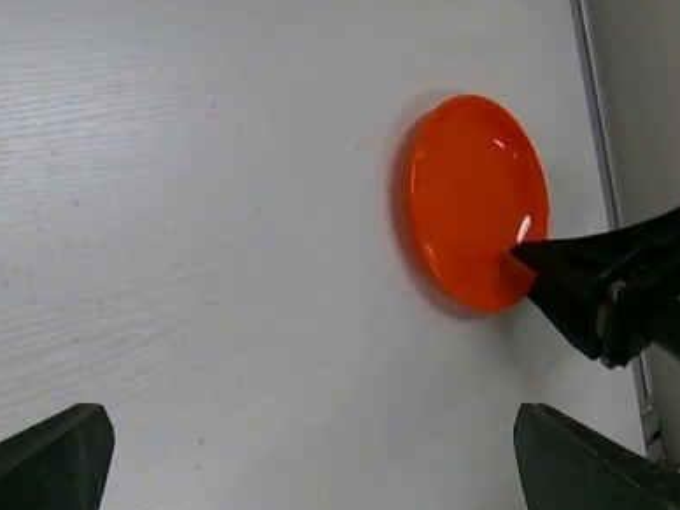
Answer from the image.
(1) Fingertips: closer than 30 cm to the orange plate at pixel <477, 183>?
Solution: No.
